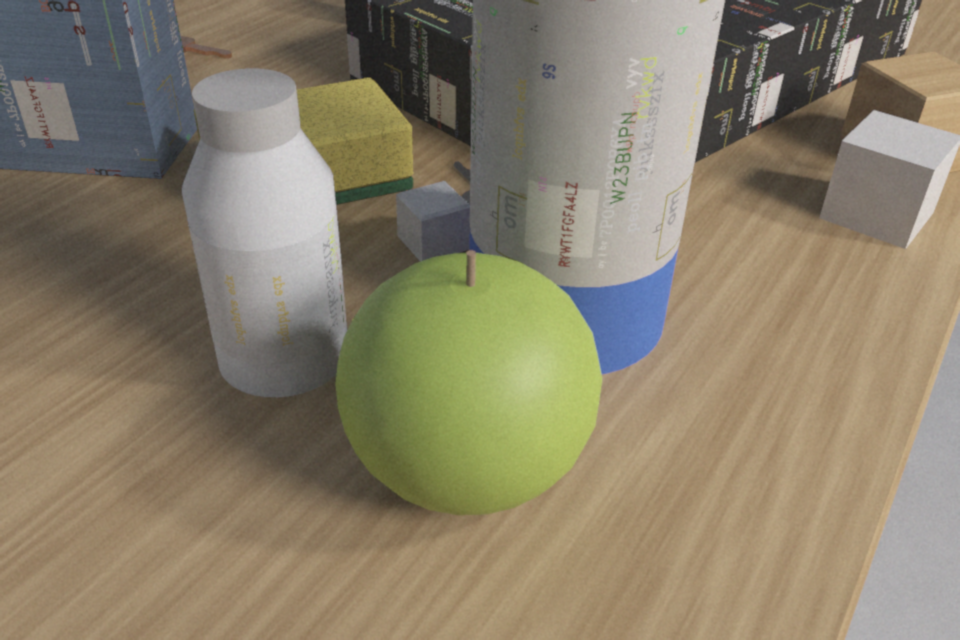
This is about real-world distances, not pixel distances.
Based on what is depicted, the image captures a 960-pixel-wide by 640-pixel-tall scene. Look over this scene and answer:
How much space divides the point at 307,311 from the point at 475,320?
0.08m

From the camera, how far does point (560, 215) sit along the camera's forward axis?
286 mm

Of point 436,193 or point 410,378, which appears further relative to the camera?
point 436,193

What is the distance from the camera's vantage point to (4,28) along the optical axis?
389 millimetres

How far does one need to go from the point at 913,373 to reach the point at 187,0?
51.4 centimetres

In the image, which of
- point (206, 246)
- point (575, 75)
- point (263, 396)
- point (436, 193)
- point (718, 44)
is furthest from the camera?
point (718, 44)

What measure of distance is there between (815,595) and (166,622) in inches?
7.06

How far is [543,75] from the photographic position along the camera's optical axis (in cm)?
26.0

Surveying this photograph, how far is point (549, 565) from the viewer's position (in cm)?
26.2

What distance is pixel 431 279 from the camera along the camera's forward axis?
0.824 ft

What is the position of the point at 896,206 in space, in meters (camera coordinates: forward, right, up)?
(0.389, 0.178, 0.048)

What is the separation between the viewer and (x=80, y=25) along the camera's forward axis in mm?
385

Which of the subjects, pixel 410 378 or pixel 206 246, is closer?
pixel 410 378

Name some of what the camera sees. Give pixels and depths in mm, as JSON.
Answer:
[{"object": "block", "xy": [433, 221], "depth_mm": 368}, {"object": "bottle", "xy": [264, 236], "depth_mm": 274}]

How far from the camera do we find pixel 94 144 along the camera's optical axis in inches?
16.55

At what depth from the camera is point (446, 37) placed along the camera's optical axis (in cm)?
43.9

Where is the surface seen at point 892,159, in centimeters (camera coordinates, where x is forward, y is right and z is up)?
(38.0, 17.2, 6.7)

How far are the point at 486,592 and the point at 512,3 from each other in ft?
0.54
